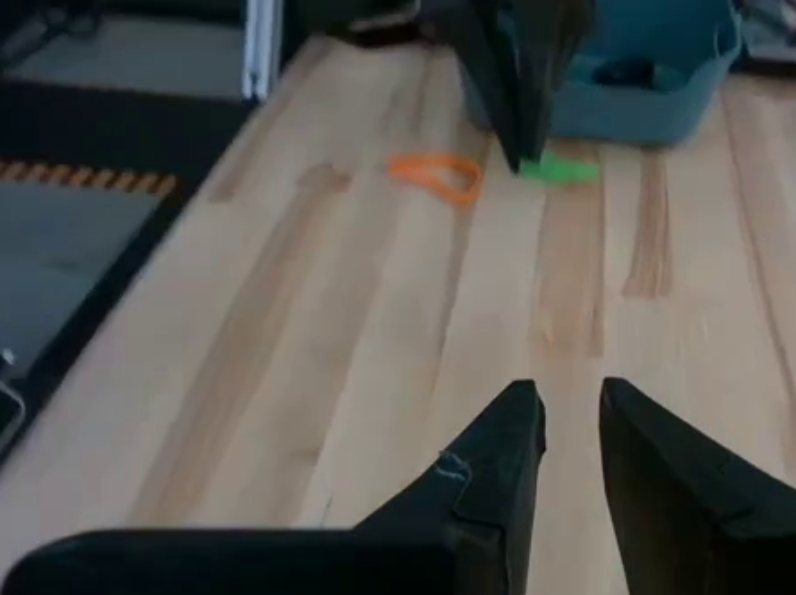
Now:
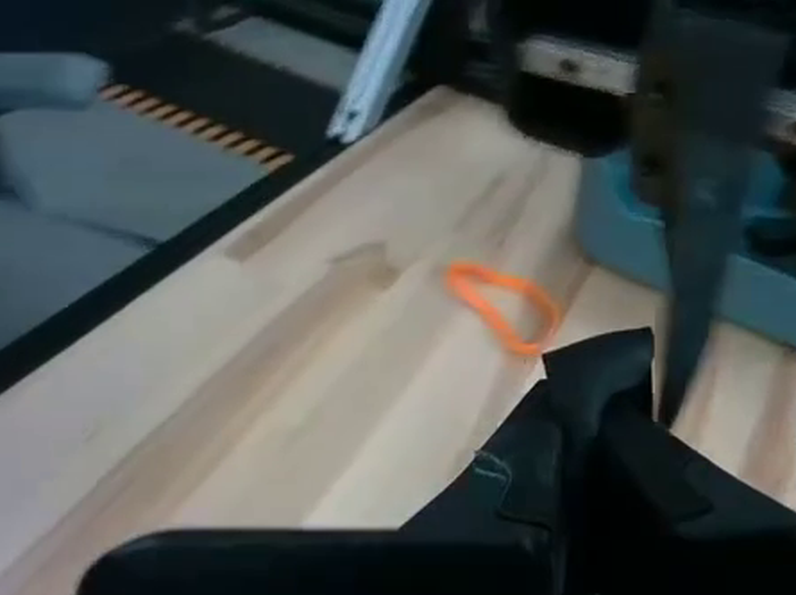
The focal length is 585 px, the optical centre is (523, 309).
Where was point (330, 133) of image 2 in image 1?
[244, 93]
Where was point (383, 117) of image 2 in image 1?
[279, 72]
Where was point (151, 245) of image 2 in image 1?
[148, 212]
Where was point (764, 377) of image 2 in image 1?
[637, 169]
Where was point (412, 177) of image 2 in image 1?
[328, 110]
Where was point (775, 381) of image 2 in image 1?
[645, 170]
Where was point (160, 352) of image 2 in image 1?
[201, 275]
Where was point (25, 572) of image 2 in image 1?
[192, 415]
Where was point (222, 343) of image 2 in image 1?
[244, 257]
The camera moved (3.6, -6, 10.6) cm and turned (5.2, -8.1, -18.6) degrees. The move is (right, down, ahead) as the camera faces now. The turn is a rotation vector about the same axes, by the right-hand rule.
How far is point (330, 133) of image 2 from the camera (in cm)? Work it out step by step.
Same point in image 1: (244, 93)
Lens distortion: small
Without the rotation = (244, 93) rotated by (-5.2, 8.1, 18.6) degrees = (413, 101)
Shift in x = 413 - 330 = 83 px
Pixels from centre = 413 - 523 = -110 px
Depth = (focal length * move right - pixels from centre * move ahead) / shift = (585 * 3.6 - (-110) * 10.6) / 83 = (2106 - (-1166)) / 83 = 3272 / 83 = 39.4 cm
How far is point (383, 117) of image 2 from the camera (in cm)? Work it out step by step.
Same point in image 1: (279, 72)
Lens distortion: small
Without the rotation = (279, 72) rotated by (-5.2, 8.1, 18.6) degrees = (449, 91)
Shift in x = 449 - 383 = 66 px
Pixels from centre = 449 - 523 = -74 px
Depth = (focal length * move right - pixels from centre * move ahead) / shift = (585 * 3.6 - (-74) * 10.6) / 66 = (2106 - (-784.4)) / 66 = 2890.4 / 66 = 43.8 cm
